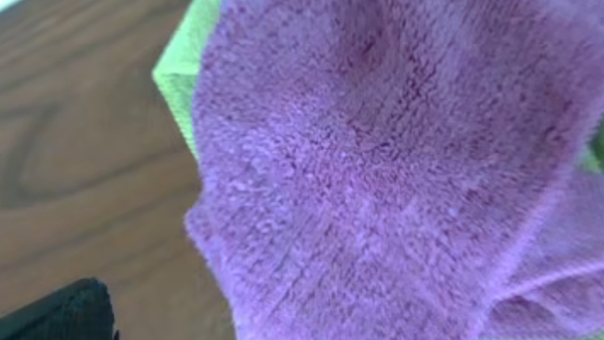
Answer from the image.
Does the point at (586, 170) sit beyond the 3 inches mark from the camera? Yes
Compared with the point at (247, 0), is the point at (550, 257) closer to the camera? Yes
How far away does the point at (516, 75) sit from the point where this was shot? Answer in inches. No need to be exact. About 7 inches
